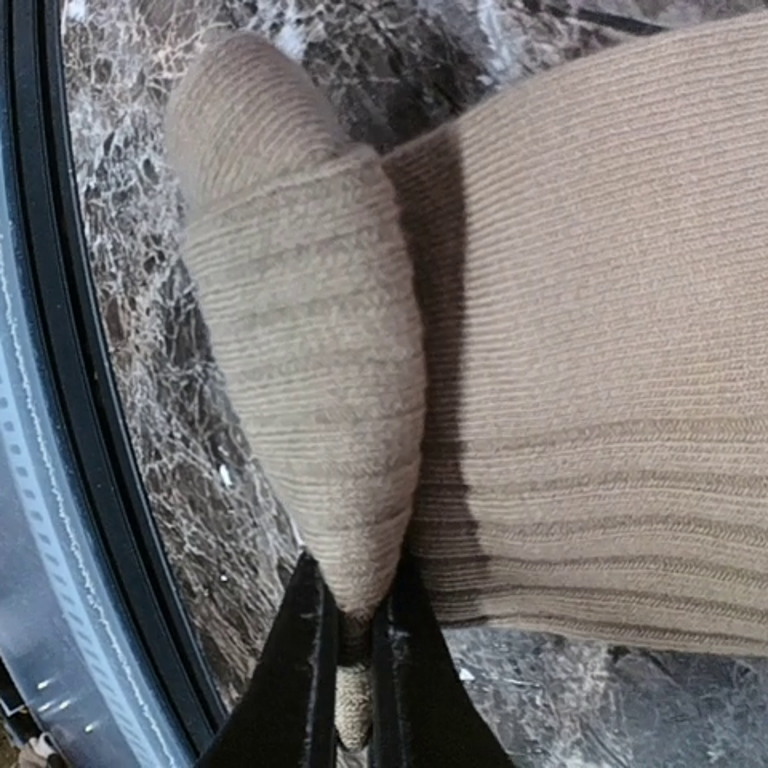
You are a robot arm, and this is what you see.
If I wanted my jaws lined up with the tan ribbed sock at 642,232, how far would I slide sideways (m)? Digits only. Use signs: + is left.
-0.033
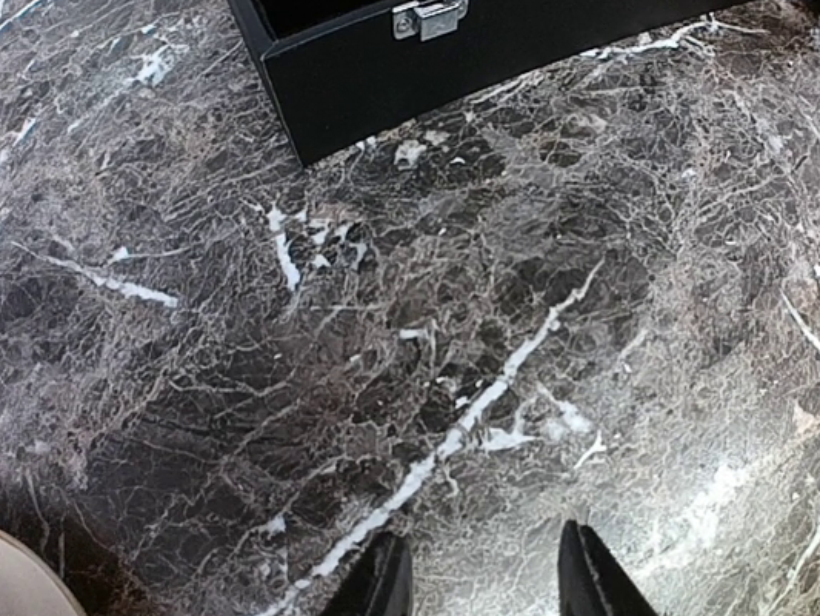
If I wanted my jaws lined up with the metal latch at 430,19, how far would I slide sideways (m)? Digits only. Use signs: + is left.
+0.018
